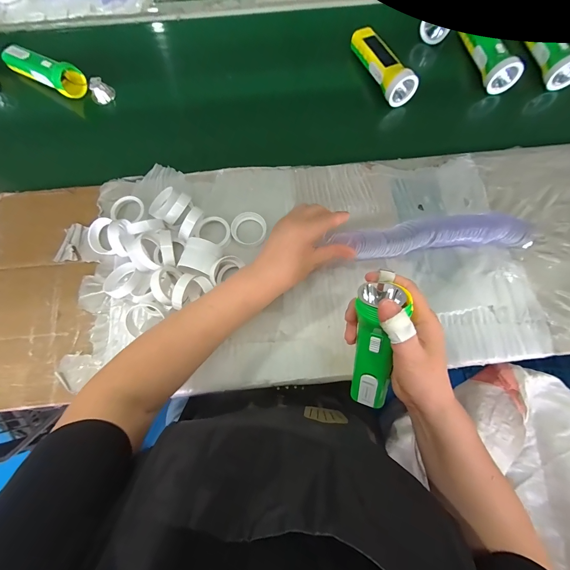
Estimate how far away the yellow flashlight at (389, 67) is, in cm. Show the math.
Endpoints: (359, 28), (408, 101)
Physical size ≈ 16.0 cm
Size in pixels = √((408 − 359)² + (101 − 28)²) = 88 px
Focal length ≈ 280 px
Distance = focal length × physical size / size in pixels = 280 × 16.0 / 88 = 50.9 cm
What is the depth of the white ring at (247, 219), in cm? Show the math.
Endpoints: (230, 228), (266, 228)
Physical size ≈ 5.6 cm
Size in pixels = 266 − 230 = 36 px
Distance = focal length × physical size / size in pixels = 280 × 5.6 / 36 = 43.6 cm
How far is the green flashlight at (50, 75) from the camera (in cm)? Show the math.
Endpoints: (3, 49), (87, 90)
Physical size ≈ 17.5 cm
Size in pixels = √((87 − 3)² + (90 − 49)²) = 93 px
Distance = focal length × physical size / size in pixels = 280 × 17.5 / 93 = 52.7 cm
